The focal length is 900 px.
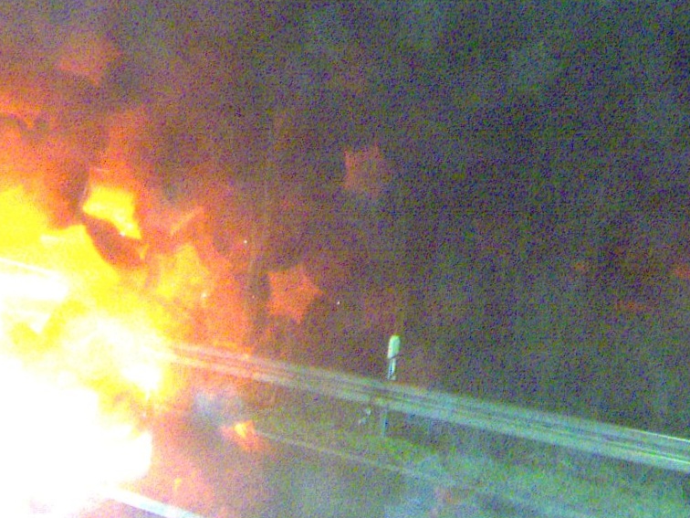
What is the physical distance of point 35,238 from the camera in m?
21.8

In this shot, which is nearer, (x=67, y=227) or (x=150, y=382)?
(x=150, y=382)

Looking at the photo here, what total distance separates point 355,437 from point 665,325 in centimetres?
489

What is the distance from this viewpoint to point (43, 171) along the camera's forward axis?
71.6ft

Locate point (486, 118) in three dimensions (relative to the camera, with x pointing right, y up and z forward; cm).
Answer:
(209, 198, 1322)

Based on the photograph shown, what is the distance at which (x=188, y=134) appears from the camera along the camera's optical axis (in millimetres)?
17999

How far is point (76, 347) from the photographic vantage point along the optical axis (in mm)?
4967

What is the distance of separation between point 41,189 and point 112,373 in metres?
19.2

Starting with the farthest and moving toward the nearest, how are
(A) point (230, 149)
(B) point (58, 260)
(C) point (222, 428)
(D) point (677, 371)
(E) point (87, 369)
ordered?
(B) point (58, 260) → (A) point (230, 149) → (D) point (677, 371) → (C) point (222, 428) → (E) point (87, 369)

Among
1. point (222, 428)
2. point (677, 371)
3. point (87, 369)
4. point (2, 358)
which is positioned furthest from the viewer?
point (677, 371)

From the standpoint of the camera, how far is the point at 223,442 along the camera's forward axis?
9.51m

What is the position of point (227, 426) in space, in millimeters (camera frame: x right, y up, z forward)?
(-1339, -1859, 10509)

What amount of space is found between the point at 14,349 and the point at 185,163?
538 inches

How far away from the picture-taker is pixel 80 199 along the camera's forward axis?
2407cm

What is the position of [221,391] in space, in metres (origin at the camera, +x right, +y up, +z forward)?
(-1.71, -1.79, 12.74)

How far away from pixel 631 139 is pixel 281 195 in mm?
7719

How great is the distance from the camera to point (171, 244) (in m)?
19.9

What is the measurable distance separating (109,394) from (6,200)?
19612 mm

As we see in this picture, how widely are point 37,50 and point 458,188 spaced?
95.6 feet

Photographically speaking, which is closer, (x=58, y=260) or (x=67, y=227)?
(x=67, y=227)

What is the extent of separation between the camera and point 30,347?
4.76 metres

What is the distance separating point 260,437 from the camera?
10.1 m

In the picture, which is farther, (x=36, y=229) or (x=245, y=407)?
(x=36, y=229)
